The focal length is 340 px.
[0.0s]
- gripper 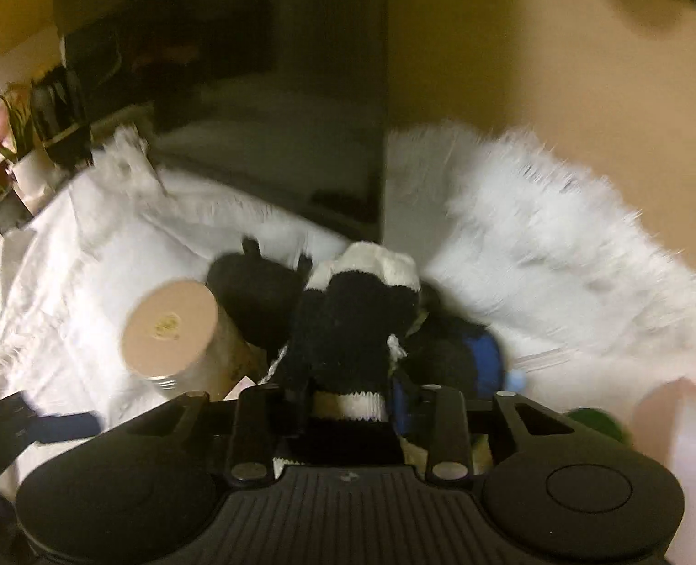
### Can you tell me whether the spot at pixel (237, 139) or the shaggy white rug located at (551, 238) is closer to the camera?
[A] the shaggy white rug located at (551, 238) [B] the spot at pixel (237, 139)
[A] the shaggy white rug located at (551, 238)

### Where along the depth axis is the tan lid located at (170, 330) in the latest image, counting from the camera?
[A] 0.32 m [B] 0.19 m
[B] 0.19 m

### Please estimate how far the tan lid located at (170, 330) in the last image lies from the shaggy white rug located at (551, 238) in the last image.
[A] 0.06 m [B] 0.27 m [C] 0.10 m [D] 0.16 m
[B] 0.27 m

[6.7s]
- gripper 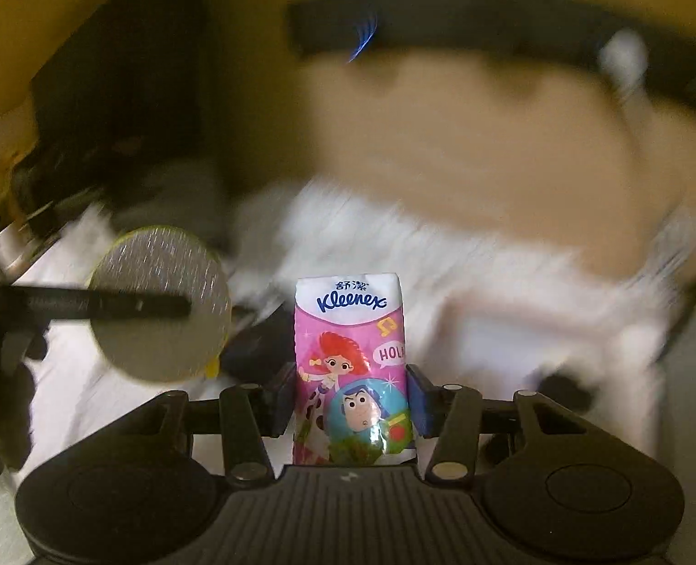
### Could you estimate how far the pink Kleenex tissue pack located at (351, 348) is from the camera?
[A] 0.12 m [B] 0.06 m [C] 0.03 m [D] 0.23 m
[A] 0.12 m

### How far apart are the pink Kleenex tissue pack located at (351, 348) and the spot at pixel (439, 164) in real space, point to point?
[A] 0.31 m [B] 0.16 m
[A] 0.31 m

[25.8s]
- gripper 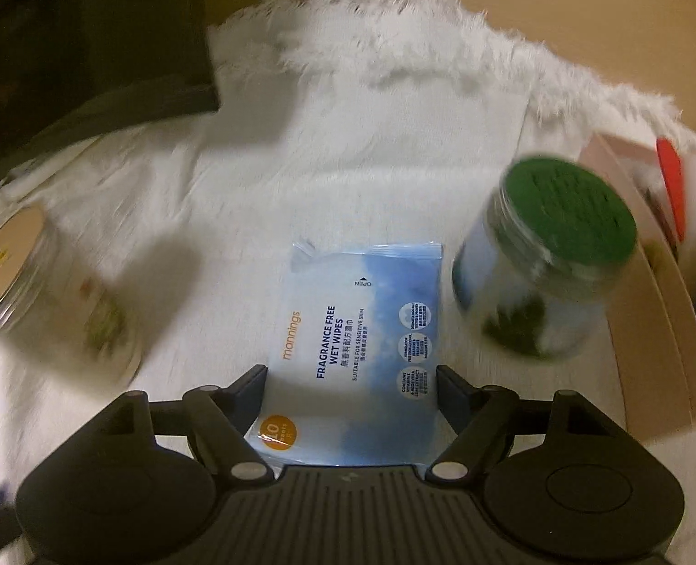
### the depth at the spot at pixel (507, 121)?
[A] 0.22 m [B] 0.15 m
[A] 0.22 m

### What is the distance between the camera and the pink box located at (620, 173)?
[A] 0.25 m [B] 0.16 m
[B] 0.16 m

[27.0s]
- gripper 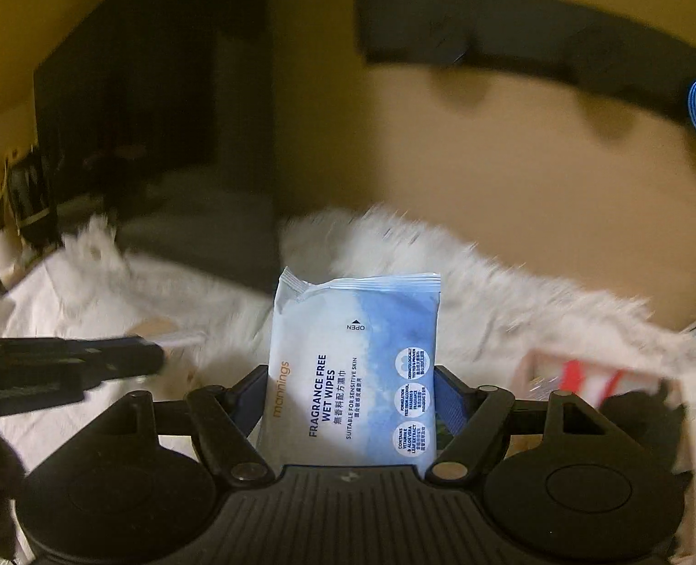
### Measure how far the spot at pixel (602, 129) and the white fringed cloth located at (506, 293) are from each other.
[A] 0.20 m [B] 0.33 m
[A] 0.20 m

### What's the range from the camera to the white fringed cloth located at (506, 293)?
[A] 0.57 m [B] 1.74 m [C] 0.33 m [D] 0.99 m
[C] 0.33 m

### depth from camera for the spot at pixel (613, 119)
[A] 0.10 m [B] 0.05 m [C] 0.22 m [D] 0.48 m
[C] 0.22 m

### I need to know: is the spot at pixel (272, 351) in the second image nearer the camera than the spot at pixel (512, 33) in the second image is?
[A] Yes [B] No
[B] No

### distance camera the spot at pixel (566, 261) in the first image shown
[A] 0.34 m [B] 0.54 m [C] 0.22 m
[C] 0.22 m

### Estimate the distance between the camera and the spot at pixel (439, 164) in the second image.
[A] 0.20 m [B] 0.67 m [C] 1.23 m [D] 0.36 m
[D] 0.36 m

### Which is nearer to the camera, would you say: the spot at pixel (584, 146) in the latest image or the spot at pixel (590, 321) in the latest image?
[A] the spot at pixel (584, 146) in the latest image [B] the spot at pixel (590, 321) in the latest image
[A] the spot at pixel (584, 146) in the latest image

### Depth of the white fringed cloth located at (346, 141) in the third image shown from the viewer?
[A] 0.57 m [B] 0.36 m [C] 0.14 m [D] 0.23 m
[D] 0.23 m

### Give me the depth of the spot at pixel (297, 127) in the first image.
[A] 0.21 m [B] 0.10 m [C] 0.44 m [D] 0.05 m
[A] 0.21 m

